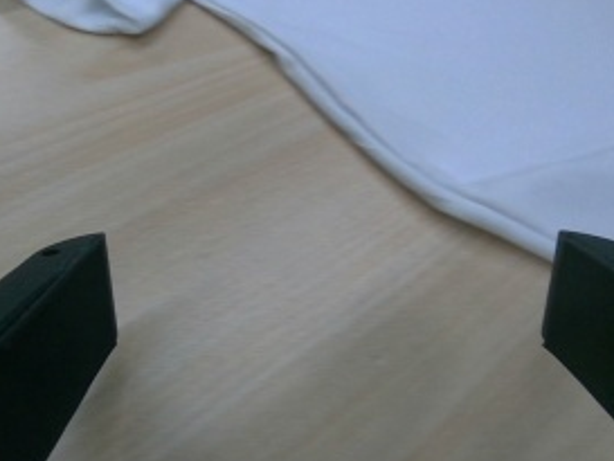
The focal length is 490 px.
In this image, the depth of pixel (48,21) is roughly 15.8 cm.
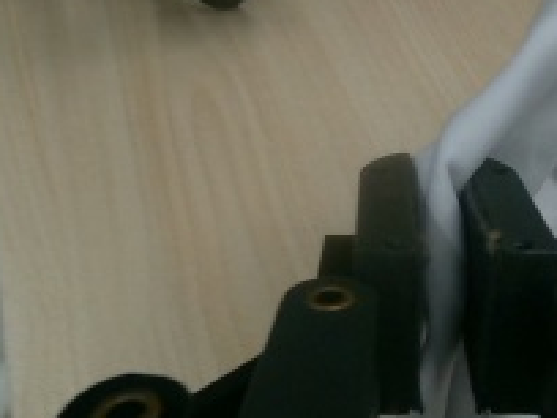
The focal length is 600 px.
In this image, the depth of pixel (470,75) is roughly 19.2 cm.
